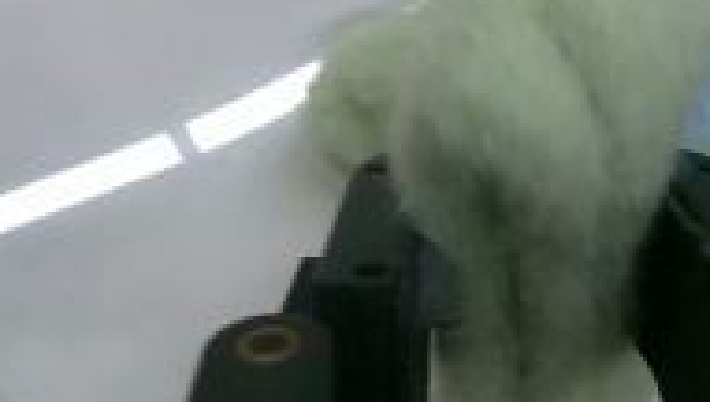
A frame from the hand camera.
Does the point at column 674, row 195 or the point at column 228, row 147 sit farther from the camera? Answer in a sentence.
Of the point at column 674, row 195 and the point at column 228, row 147, the one farther from the camera is the point at column 228, row 147.
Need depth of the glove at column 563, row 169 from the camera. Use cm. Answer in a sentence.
The estimated depth of the glove at column 563, row 169 from the camera is 7.8 cm.
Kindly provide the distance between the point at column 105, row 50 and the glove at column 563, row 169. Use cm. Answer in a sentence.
A string stretched from the point at column 105, row 50 to the glove at column 563, row 169 would measure 11.4 cm.
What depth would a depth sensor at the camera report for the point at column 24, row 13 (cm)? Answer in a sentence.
The range from the camera to the point at column 24, row 13 is 16.4 cm.
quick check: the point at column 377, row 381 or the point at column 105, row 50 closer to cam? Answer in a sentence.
Of the point at column 377, row 381 and the point at column 105, row 50, the one in front from the camera's view is the point at column 377, row 381.
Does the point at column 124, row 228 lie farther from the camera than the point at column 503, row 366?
Yes.
